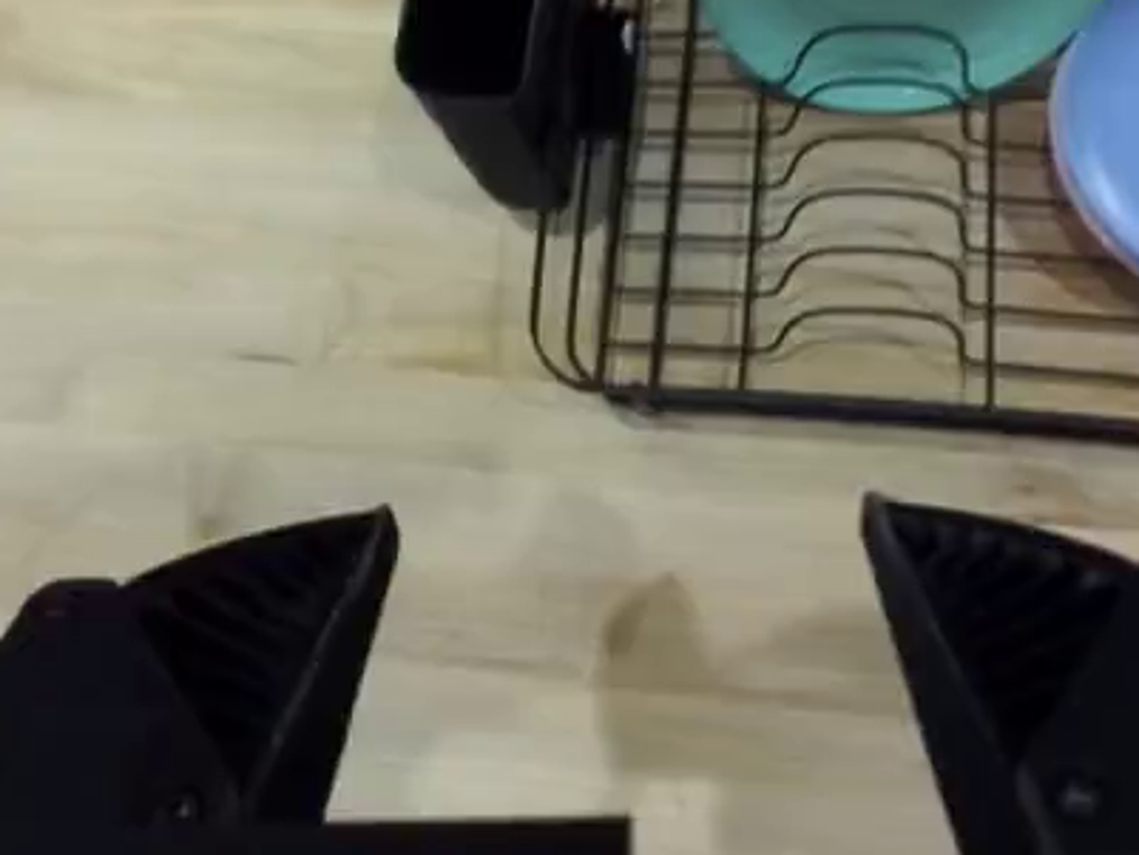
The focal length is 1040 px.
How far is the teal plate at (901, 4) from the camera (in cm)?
46.2
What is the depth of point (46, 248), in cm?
53.5
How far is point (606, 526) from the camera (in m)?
0.479
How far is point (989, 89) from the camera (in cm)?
48.4
